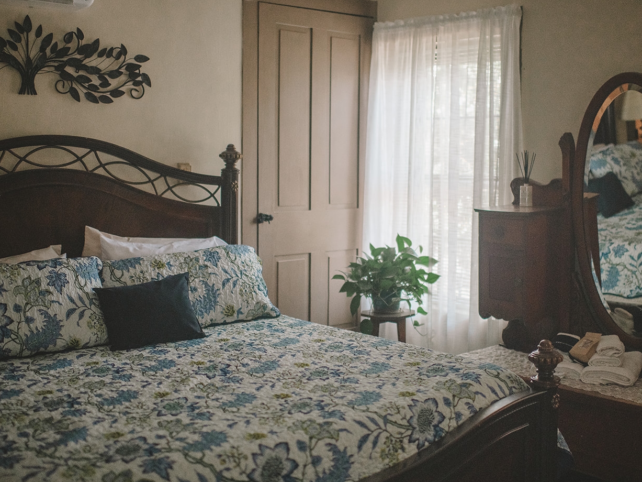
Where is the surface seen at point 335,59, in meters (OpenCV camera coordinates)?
(0.10, -1.17, 4.36)

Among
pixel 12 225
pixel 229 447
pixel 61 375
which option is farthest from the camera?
pixel 12 225

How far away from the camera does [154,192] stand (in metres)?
3.68

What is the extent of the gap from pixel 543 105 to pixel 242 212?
71.8 inches

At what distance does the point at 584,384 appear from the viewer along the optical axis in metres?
2.95

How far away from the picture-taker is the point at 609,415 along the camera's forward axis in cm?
281

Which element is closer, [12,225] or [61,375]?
[61,375]

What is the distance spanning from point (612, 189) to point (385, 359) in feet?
5.27

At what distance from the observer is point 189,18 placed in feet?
12.4

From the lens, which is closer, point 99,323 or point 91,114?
point 99,323

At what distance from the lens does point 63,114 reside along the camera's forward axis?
11.1ft

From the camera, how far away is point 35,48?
3.29 m

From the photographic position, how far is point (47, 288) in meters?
2.66

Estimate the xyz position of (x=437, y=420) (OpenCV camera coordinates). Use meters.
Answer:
(0.35, 0.54, 2.02)

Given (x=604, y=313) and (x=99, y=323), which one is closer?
(x=99, y=323)

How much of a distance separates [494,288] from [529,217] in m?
0.43

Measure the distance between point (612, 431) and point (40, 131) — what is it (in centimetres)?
295

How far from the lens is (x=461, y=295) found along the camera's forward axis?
4098 millimetres

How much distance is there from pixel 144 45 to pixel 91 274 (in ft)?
4.64

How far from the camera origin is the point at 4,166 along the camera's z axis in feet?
10.6

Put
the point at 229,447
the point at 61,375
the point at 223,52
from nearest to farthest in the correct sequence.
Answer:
1. the point at 229,447
2. the point at 61,375
3. the point at 223,52

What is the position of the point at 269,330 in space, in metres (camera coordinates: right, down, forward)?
(-0.22, 0.39, 2.97)

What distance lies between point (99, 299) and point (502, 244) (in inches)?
76.8
